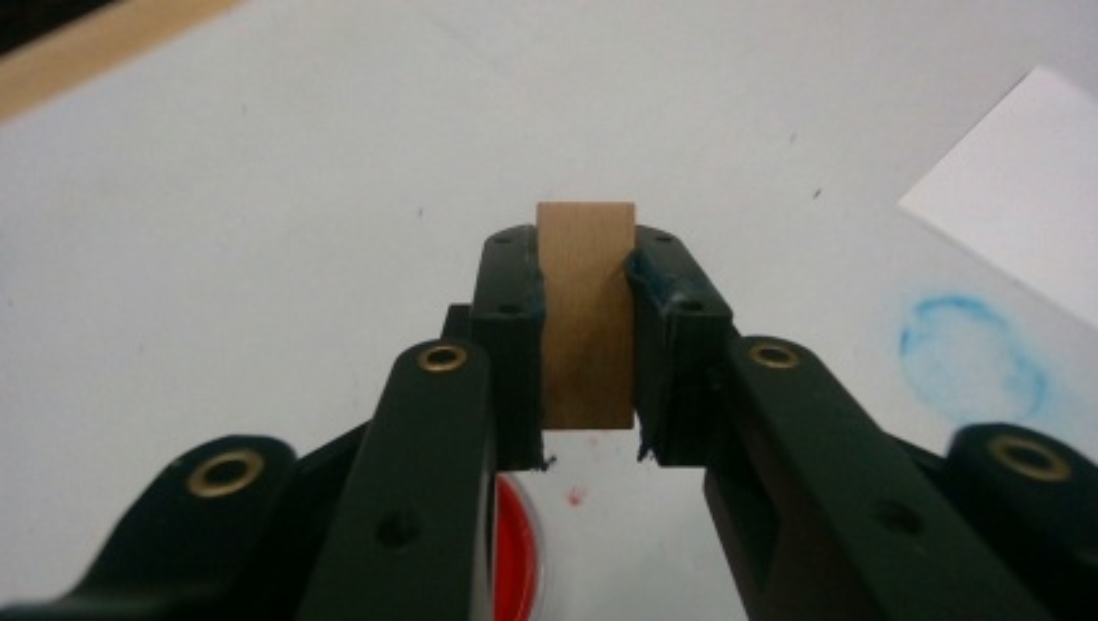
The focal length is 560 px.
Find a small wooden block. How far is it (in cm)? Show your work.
Pixel: (583, 228)
Opposite edges: (585, 203), (585, 428)
Size in pixels = 428 − 203 = 225 px
Physical size ≈ 4.0 cm
Distance from the camera = focal length × physical size / size in pixels = 560 × 4.0 / 225 = 10.0 cm
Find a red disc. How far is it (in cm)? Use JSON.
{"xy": [516, 539], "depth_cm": 16.3}
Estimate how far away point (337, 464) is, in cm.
7.2
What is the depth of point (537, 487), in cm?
18.3
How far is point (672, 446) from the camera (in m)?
0.086
